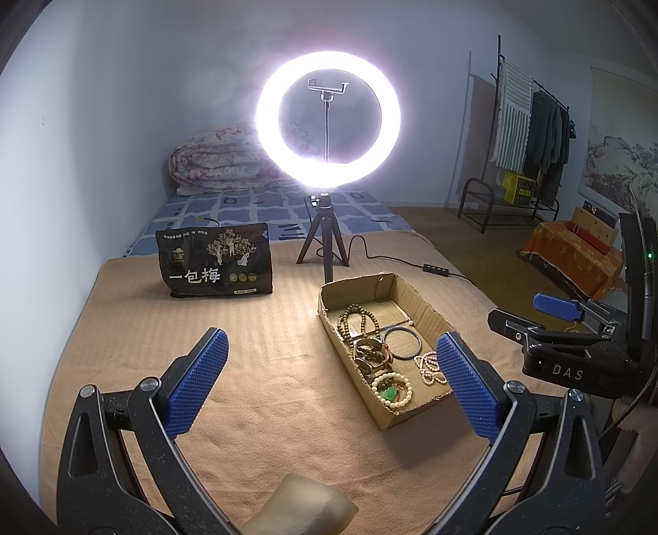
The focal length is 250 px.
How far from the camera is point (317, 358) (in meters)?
0.39

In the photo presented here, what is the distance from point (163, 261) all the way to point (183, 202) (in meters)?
0.72

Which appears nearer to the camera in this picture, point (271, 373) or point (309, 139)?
point (271, 373)

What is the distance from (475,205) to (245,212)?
2.27 m

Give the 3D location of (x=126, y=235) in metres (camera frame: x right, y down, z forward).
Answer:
(-0.687, -0.081, 0.651)

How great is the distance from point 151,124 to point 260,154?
1.821ft

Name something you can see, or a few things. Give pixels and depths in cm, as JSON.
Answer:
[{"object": "open cardboard box", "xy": [424, 307], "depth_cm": 42.9}]

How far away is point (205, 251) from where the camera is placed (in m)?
0.45

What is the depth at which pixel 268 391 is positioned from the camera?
0.32 m

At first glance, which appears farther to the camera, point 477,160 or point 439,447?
point 477,160

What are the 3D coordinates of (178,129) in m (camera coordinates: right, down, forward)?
(-0.863, -0.745, 1.116)

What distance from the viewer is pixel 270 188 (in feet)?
3.89

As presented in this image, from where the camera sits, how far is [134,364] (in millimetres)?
309

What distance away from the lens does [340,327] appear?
0.43 meters

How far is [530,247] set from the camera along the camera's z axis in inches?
53.78

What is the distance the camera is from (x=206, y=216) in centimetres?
87.1

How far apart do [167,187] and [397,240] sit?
3.582ft

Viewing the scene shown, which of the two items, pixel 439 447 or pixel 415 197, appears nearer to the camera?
pixel 439 447
